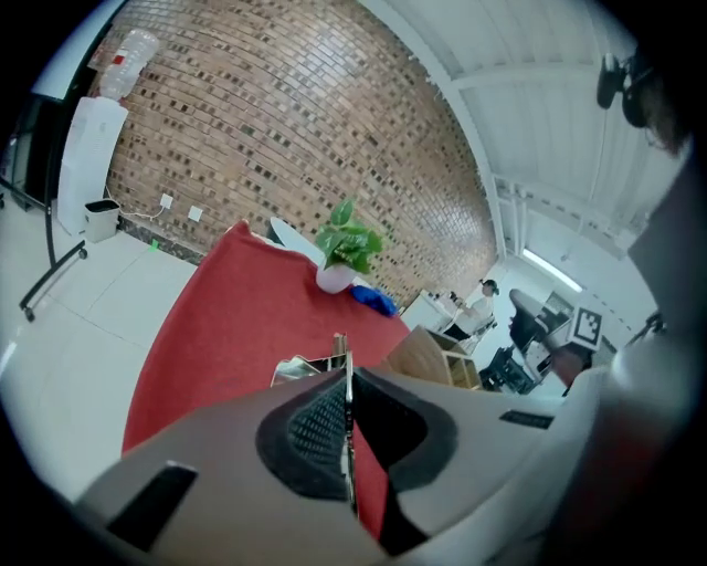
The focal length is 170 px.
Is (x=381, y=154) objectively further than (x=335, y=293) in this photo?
Yes

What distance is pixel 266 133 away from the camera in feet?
2.804

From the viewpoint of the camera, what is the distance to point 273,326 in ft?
0.739

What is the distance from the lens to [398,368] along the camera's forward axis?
0.772ft

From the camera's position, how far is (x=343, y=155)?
1.136 m

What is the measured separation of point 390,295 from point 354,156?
1773 millimetres

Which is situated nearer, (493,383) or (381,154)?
(381,154)

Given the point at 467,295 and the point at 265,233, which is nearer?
the point at 265,233

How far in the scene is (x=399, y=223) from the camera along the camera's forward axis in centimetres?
170.7

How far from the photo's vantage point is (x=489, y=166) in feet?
6.263

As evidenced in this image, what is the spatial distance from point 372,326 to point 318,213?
1172 millimetres

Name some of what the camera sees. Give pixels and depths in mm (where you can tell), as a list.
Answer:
- wooden compartment box (430,357): 204 mm
- clip (312,364)

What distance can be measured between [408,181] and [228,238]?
5.453 feet

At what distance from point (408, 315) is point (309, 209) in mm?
2219

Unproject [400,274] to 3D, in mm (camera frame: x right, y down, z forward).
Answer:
(619, -57, 2169)

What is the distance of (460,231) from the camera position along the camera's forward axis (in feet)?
7.214

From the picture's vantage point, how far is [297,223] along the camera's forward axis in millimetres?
1312

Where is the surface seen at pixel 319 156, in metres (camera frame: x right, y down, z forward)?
(-0.256, -0.924, 1.083)
